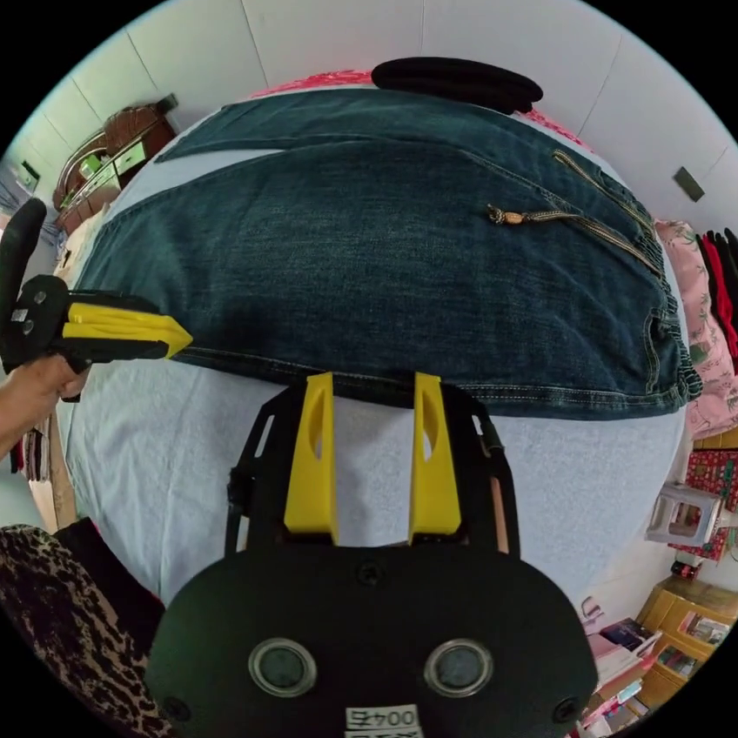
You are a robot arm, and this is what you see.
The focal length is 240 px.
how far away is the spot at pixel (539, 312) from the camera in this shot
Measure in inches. It's roughly 6.3 inches from the lens.
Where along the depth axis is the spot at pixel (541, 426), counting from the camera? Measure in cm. Roughly 14.9 centimeters from the viewpoint.
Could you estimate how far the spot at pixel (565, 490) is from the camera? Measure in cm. The camera is 13.4 centimeters from the spot at pixel (565, 490).
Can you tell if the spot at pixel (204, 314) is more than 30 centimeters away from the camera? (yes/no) no
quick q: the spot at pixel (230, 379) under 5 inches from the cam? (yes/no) no
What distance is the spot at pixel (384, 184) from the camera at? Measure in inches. Roughly 8.1 inches.
